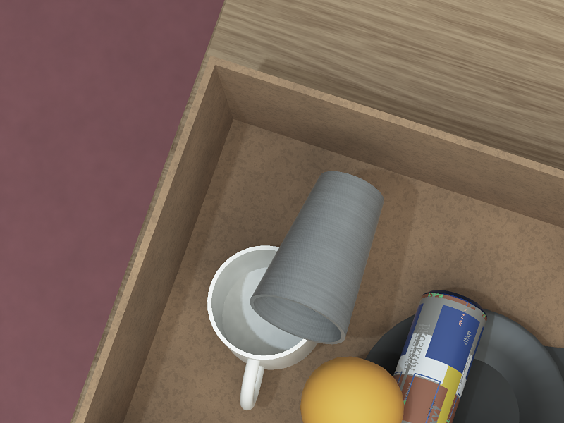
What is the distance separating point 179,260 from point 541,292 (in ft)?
0.957

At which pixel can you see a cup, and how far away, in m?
(321,261), 1.103 m

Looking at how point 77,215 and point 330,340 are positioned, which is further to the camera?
point 77,215

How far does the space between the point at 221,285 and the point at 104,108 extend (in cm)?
101.3

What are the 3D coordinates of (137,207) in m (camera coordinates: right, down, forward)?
(-0.200, -0.005, 2.155)

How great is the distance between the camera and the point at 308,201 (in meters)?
1.140

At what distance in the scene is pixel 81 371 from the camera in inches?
83.42

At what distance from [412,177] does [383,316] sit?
116mm

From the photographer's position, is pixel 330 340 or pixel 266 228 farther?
pixel 266 228

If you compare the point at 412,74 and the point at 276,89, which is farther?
the point at 412,74

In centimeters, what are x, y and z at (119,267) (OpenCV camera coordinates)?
(-22.2, 7.7, 214.2)

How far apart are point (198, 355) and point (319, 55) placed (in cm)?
26.8

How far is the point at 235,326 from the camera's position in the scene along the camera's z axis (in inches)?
49.53

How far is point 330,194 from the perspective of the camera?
113.1 cm

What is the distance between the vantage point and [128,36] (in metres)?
2.199

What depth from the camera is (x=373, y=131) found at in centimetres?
116.2

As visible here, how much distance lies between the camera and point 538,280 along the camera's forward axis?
1257 millimetres

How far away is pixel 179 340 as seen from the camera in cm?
126.2
